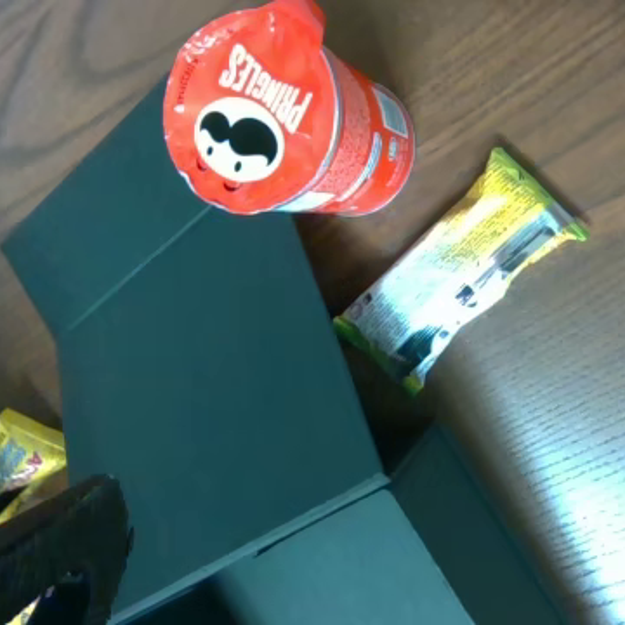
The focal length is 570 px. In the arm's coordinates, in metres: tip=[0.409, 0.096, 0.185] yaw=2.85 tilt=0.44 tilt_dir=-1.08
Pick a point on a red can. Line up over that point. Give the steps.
Red can: at (289, 127)
Where the gripper would land: (515, 334)
Gap right in the image ≈ -0.069 m
Gap up in the image ≈ 0.085 m
Image right, in the arm's axes = (cos(yaw), sin(yaw)) = (cos(2.85), sin(2.85)) = (-0.958, 0.287)
Image up, in the arm's axes = (-sin(yaw), cos(yaw)) = (-0.287, -0.958)
Move = gap right × image right + gap up × image up = -0.069 × (-0.958, 0.287) + 0.085 × (-0.287, -0.958) = (0.042, -0.101) m
Goal = tip + move = (0.409, 0.096) + (0.042, -0.101) = (0.451, -0.005) m
Distance to move = √(0.042² + (-0.101)²) = 0.109 m
Lined up already (within 0.02 m)? 0.109 ≥ 0.02, so no
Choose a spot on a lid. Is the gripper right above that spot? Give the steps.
Lid: at (203, 382)
Where the gripper would land: (515, 334)
Gap right in the image ≈ -0.150 m
Gap up in the image ≈ -0.027 m
Image right, in the arm's axes = (cos(yaw), sin(yaw)) = (cos(2.85), sin(2.85)) = (-0.958, 0.287)
Image up, in the arm's axes = (-sin(yaw), cos(yaw)) = (-0.287, -0.958)
Move = gap right × image right + gap up × image up = -0.150 × (-0.958, 0.287) + (-0.027) × (-0.287, -0.958) = (0.151, -0.017) m
Goal = tip + move = (0.409, 0.096) + (0.151, -0.017) = (0.560, 0.079) m
Distance to move = √(0.151² + (-0.017)²) = 0.152 m
Lined up (within 0.02 m)? 0.152 ≥ 0.02, so no
